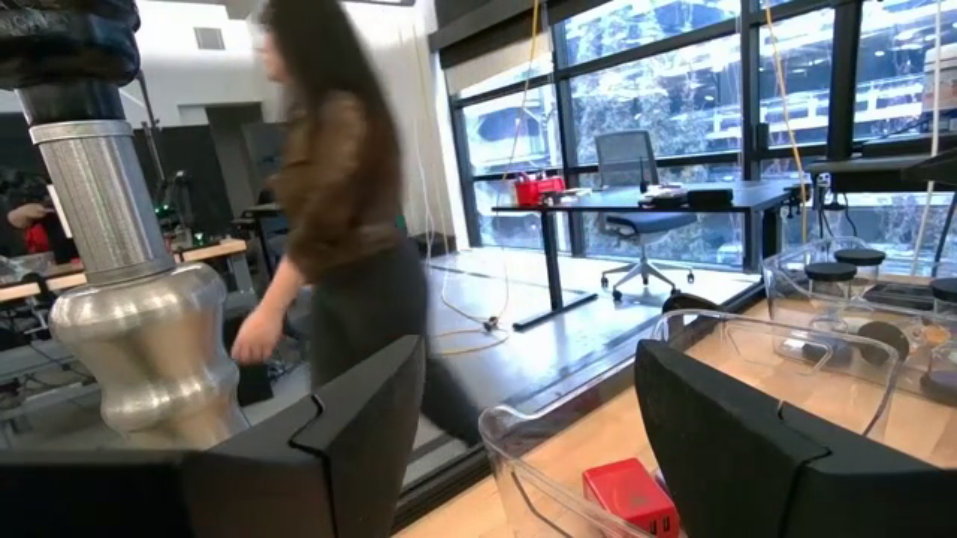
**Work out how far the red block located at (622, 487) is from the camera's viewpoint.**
about 34.7 centimeters

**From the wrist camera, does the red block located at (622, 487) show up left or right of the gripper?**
right

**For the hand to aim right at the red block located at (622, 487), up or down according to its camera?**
down

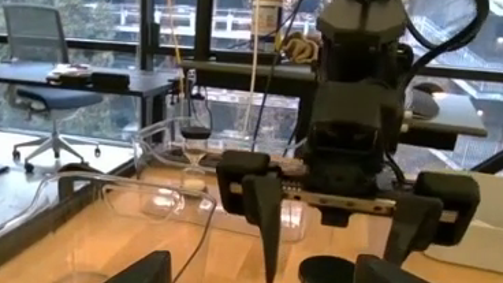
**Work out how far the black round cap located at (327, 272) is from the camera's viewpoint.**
about 30.7 centimeters

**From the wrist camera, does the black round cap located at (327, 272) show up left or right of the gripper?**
right

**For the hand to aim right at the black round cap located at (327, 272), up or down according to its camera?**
down

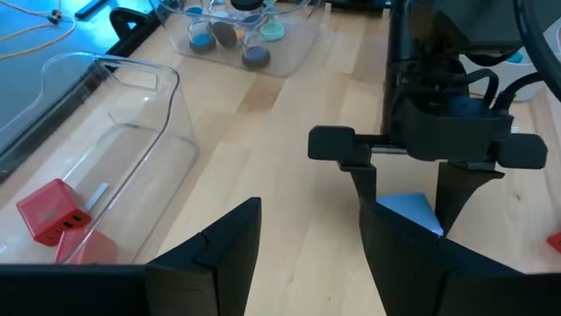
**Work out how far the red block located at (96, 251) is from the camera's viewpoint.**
about 26.1 centimeters

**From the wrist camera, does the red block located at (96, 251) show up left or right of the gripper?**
left

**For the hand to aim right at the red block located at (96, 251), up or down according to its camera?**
down

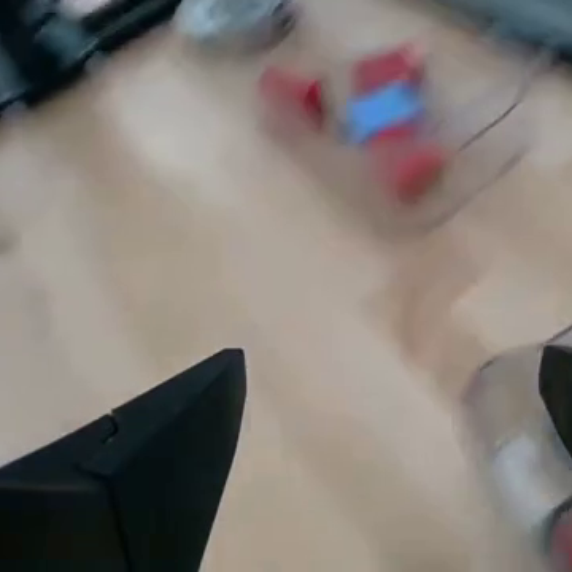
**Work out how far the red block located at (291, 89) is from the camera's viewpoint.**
about 44.6 centimeters

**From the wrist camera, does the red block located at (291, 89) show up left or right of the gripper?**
left

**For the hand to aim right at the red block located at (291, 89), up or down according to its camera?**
up

